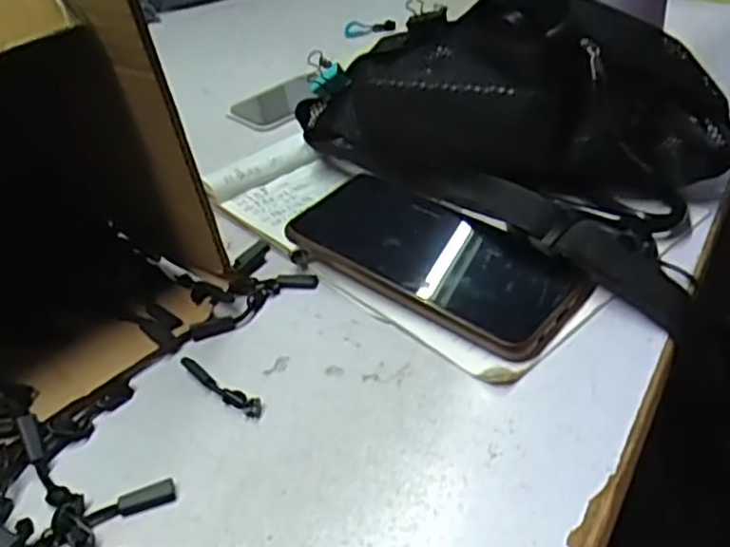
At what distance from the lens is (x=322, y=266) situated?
40.6cm

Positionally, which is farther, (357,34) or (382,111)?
(357,34)

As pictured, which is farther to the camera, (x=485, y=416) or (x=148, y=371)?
(x=148, y=371)

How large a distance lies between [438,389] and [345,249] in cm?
10.5

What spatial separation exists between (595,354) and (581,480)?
73mm

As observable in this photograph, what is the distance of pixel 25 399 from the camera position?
0.346 metres

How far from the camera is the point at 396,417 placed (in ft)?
1.047

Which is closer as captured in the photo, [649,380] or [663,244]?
[649,380]

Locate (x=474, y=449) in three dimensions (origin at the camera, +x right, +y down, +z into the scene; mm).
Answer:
(47, 76, 298)

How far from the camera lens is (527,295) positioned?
35.5 centimetres

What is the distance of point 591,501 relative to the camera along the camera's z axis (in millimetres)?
272

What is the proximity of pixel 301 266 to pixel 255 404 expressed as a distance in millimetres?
106

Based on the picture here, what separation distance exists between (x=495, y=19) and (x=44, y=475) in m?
0.335

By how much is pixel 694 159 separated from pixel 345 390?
23.8 centimetres

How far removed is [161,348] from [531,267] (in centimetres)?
20.2

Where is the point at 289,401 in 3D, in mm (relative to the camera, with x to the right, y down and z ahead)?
(-37, 62, 337)

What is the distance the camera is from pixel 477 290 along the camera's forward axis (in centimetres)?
35.6

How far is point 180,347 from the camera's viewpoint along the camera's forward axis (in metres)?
0.373

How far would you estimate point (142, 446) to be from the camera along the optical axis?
324mm

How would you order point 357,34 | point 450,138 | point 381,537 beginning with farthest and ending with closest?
1. point 357,34
2. point 450,138
3. point 381,537

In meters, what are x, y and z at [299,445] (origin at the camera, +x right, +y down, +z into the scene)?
(-0.030, 0.078, 0.315)

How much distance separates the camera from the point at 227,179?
1.586ft

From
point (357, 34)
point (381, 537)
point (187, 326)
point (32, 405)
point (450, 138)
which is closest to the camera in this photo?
point (381, 537)
